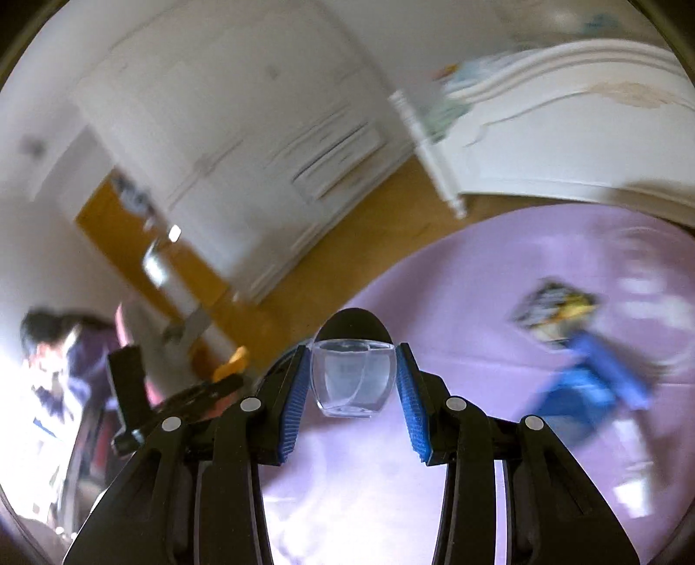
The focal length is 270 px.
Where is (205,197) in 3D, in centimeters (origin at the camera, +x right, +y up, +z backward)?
(-101.9, 65.4, -163.4)

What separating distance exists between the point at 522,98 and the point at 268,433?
99.5cm

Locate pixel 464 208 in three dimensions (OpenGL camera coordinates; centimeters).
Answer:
(59.7, 41.5, -125.6)

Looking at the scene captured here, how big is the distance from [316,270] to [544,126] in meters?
1.588

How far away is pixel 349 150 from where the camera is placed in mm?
2028

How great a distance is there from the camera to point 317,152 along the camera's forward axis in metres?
1.938

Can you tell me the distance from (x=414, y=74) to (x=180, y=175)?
2292 millimetres

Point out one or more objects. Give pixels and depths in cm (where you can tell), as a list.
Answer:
- rug (456, 304): 25.6 cm
- orange packet (233, 361)
- clear plastic cup (353, 376)

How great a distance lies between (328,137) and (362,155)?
341mm

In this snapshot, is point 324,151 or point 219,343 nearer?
point 219,343

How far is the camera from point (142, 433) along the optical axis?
0.580ft

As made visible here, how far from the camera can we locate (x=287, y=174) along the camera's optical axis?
1876 mm

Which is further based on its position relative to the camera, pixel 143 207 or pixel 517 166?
pixel 143 207

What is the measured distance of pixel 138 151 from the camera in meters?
1.274

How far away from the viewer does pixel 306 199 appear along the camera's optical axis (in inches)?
78.87

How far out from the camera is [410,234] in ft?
4.768

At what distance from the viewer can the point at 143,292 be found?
7.865ft
